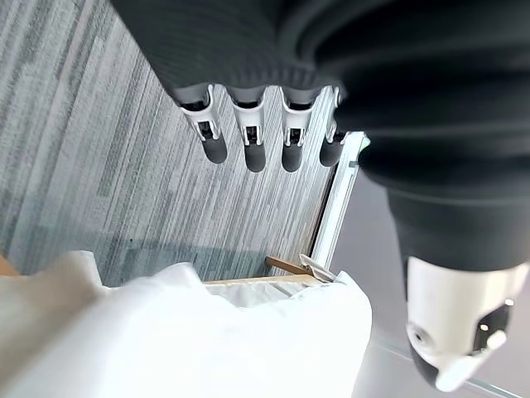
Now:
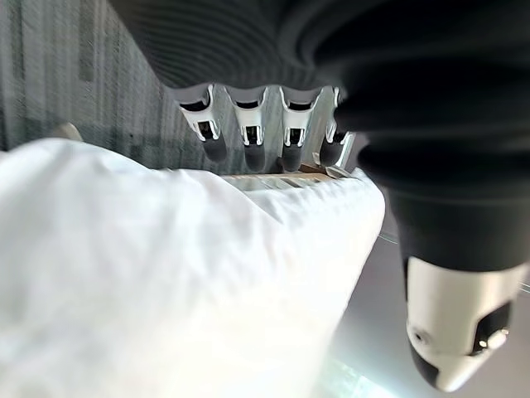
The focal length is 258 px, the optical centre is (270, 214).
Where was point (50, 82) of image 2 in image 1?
[70, 196]
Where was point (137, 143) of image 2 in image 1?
[135, 246]
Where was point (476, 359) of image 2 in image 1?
on the gripper
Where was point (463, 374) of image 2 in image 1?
on the gripper
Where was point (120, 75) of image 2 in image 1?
[133, 191]
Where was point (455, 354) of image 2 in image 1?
on the gripper
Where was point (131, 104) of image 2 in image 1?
[137, 214]
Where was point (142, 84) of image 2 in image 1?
[151, 198]
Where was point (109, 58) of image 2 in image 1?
[127, 178]
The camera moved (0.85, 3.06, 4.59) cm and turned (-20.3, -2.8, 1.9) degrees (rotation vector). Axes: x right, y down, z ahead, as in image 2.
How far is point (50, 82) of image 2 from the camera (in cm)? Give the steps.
Same point in image 1: (70, 196)
Lens distortion: small
Without the rotation = (70, 196) rotated by (20.3, 2.8, -1.9) degrees = (71, 107)
Shift in y = 107 - 82 = 25 px
Pixels from centre = 107 - 214 = -107 px
Depth = (focal length · move down - pixels from centre · move ahead) / shift = (258 · 3.06 - (-107) · 4.59) / 25 = (789.48 - (-491.13)) / 25 = 1280.61 / 25 = 51.2 cm
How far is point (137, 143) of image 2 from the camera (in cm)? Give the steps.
Same point in image 1: (135, 246)
Lens distortion: small
Without the rotation = (135, 246) rotated by (20.3, 2.8, -1.9) degrees = (148, 158)
Shift in y = 158 - 143 = 15 px
Pixels from centre = 158 - 214 = -56 px
Depth = (focal length · move down - pixels from centre · move ahead) / shift = (258 · 3.06 - (-56) · 4.59) / 15 = (789.48 - (-257.04)) / 15 = 1046.52 / 15 = 69.8 cm
